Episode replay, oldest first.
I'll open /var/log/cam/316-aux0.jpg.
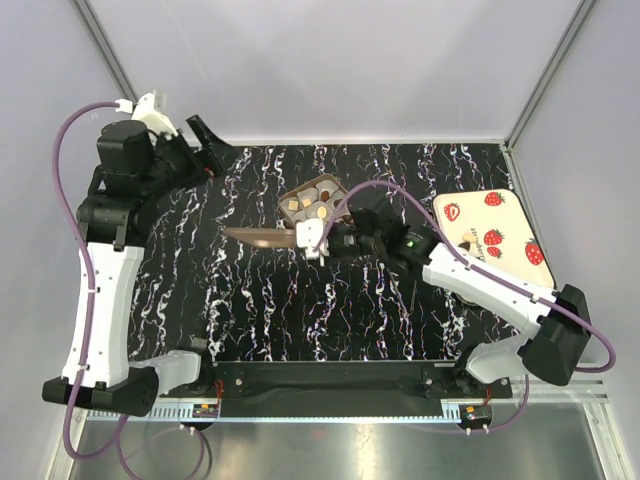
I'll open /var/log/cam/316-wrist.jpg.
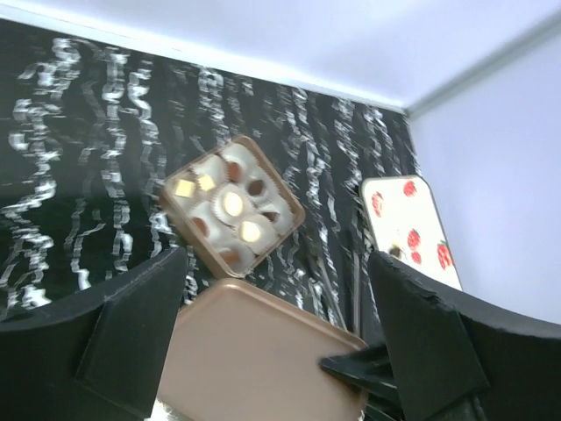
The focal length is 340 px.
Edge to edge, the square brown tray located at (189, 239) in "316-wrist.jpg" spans 20cm.
